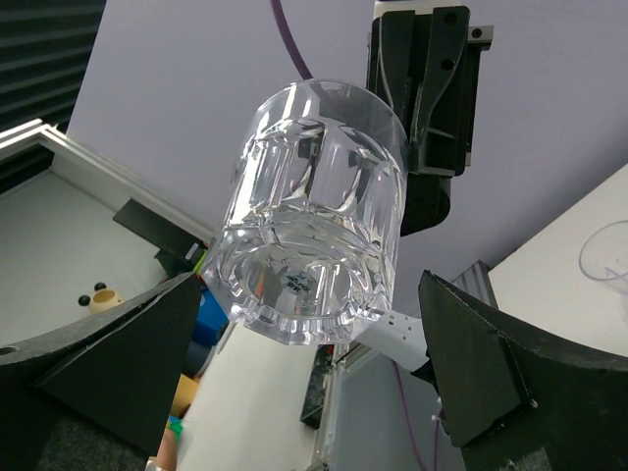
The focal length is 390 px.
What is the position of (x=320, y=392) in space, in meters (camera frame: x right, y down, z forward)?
(-0.008, 1.071, 2.595)

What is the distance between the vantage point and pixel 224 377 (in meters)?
2.439

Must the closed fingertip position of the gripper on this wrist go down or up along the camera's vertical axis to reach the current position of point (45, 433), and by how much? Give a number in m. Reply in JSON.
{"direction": "down", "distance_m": 0.018}

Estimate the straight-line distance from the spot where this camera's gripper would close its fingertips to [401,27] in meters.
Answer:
0.174

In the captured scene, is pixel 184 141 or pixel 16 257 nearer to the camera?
pixel 184 141

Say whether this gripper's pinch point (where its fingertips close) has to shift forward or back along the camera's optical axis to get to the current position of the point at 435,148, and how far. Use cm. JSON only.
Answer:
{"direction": "forward", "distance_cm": 9.1}

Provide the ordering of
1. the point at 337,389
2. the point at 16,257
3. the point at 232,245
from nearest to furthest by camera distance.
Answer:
the point at 232,245 → the point at 337,389 → the point at 16,257

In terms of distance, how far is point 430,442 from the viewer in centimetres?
65.5

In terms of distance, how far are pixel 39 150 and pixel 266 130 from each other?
12.621ft

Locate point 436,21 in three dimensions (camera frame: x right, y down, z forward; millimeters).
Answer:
(67, -125, 224)

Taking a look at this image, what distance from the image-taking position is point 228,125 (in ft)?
2.477

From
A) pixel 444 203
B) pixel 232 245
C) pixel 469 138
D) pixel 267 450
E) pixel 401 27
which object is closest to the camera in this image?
pixel 232 245

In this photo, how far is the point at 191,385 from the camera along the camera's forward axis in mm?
2334

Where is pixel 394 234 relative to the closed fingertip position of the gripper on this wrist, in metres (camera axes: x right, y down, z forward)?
(0.035, -0.018, 0.007)

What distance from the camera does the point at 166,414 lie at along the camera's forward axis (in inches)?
4.69

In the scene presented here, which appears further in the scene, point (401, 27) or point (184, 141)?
point (184, 141)

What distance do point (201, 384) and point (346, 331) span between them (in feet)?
8.131

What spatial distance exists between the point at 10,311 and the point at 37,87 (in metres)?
1.498

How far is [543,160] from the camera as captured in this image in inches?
27.28

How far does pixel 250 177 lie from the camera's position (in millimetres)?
142

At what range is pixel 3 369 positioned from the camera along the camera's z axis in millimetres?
61

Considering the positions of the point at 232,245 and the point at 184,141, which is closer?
the point at 232,245

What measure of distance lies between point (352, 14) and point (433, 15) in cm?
45.5

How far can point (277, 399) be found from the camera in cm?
252.8

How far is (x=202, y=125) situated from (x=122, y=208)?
0.331 metres

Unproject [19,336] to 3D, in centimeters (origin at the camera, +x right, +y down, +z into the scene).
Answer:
(-192.3, 65.2, 242.0)

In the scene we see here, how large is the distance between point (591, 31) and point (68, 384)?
76.0 centimetres
